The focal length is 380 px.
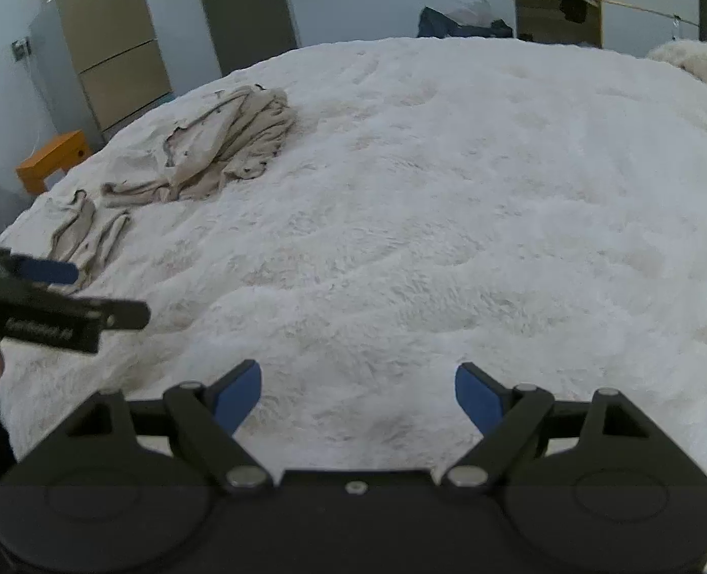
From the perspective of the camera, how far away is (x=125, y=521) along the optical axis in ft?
0.141

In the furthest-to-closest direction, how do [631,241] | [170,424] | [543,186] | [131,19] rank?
[131,19] > [543,186] > [631,241] > [170,424]

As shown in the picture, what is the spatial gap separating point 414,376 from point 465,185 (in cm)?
22.0

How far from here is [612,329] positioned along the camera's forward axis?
21.3 centimetres

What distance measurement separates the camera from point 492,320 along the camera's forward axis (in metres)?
0.237

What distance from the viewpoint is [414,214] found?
327mm

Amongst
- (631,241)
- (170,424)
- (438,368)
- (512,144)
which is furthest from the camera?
(512,144)

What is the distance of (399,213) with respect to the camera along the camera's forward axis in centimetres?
33.1

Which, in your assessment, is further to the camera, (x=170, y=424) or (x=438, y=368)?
(x=438, y=368)

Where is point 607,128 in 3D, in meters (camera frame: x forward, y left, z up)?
(0.420, -0.371, 0.231)

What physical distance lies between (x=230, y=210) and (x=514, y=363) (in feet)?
1.063

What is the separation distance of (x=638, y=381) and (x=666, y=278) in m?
0.109

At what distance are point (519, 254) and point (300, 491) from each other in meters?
0.269

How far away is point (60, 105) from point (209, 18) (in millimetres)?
1158

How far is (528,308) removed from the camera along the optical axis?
0.240 metres

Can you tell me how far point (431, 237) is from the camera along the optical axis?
300mm

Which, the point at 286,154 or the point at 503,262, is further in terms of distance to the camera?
the point at 286,154

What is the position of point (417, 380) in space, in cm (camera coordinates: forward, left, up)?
(21.3, -3.7, -5.5)

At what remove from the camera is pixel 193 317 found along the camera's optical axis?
28.1cm

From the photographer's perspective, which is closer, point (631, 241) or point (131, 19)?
point (631, 241)

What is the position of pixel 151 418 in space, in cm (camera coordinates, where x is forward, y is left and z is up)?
(7.9, 5.0, -3.2)

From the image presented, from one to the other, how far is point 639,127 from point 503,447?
60.2 cm

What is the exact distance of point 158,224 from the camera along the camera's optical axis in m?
0.407
